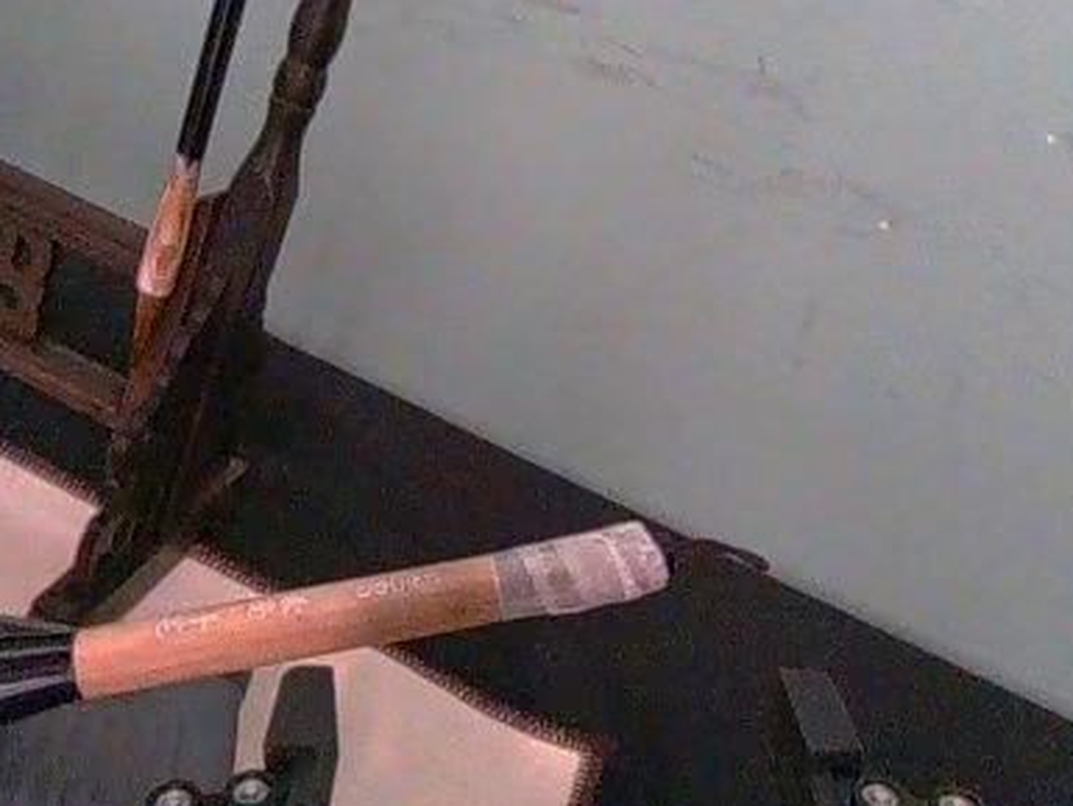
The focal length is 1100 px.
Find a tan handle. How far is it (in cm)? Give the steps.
Position in the image: (397, 598)
Edge pixels: (362, 578), (375, 644)
Size in pixels = sqrt((375 - 362)**2 + (644 - 578)**2) = 67 px
Actual size ~ 1.1 cm
Distance from the camera = focal length * actual size / size in pixels = 1100 * 1.1 / 67 = 18.1 cm
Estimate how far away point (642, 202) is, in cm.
43.5
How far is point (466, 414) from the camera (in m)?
0.491
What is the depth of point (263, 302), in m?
0.296
